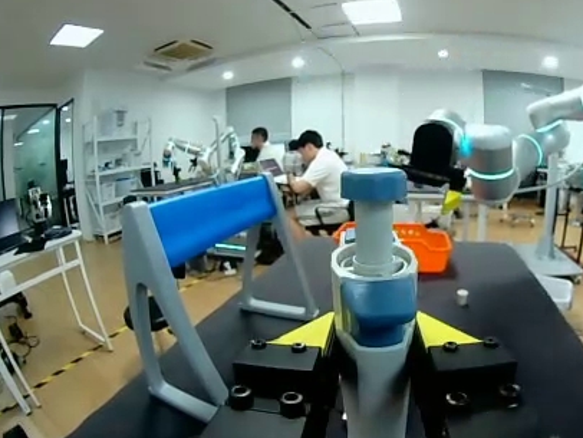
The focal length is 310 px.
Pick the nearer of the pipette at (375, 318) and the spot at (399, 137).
the pipette at (375, 318)

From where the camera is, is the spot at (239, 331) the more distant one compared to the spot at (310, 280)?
no

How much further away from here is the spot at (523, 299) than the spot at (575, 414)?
29.2 cm

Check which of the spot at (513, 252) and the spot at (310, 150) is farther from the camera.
the spot at (310, 150)

